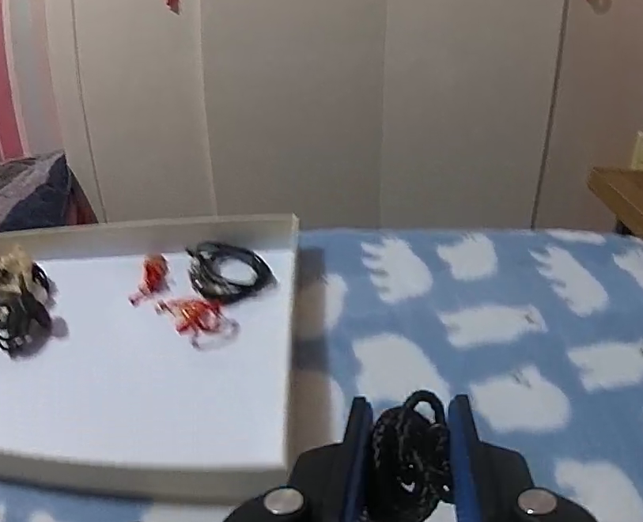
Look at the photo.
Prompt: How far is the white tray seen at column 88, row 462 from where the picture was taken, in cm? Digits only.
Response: 21.3

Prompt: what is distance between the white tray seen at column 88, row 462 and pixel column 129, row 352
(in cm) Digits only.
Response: 11.9

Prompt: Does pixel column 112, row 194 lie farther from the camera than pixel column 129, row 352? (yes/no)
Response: Yes.

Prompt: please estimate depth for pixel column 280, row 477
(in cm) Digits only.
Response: 21.8

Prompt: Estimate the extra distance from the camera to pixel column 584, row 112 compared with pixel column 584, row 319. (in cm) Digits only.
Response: 69.7

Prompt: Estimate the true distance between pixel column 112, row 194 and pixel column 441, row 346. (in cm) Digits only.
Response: 107.8

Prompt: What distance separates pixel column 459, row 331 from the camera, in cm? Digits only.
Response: 32.5

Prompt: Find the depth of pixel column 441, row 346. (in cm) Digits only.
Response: 31.5

